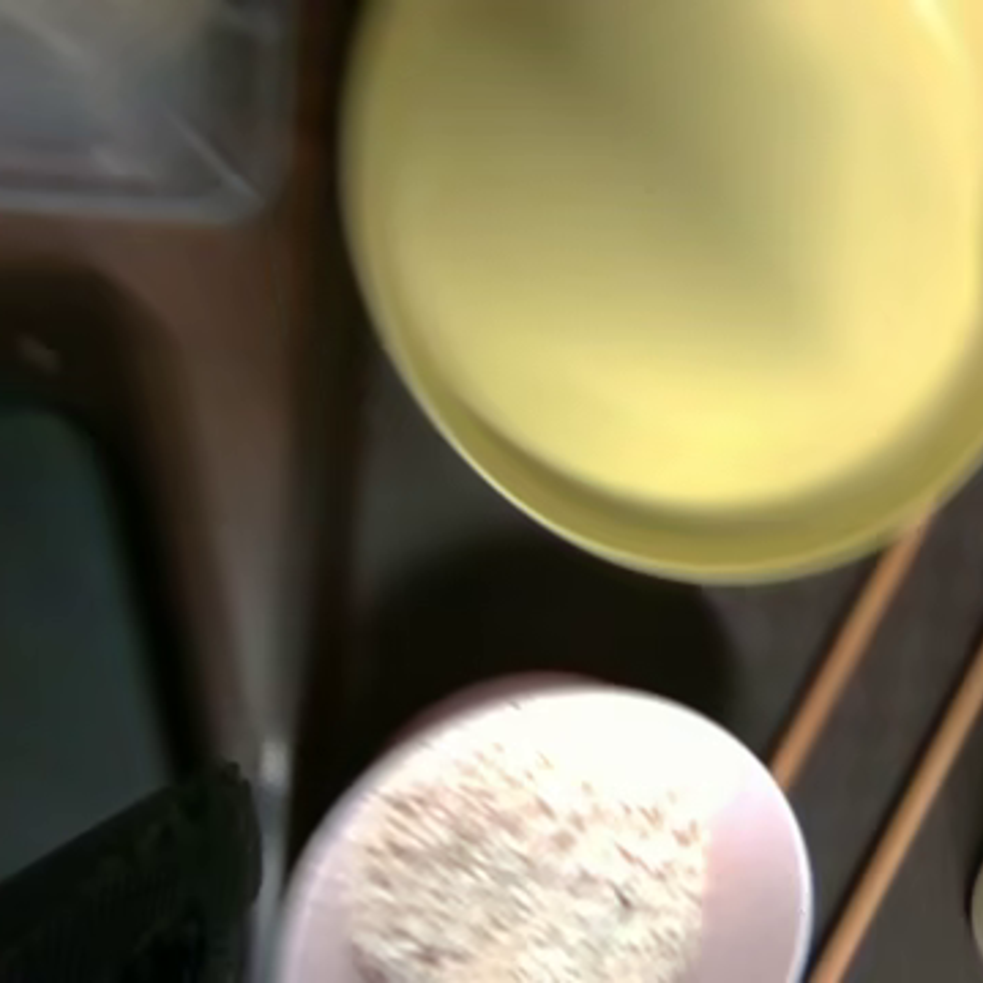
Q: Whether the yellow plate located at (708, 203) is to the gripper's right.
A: yep
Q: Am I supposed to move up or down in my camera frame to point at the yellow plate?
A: up
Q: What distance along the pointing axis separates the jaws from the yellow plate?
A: 6.8 inches
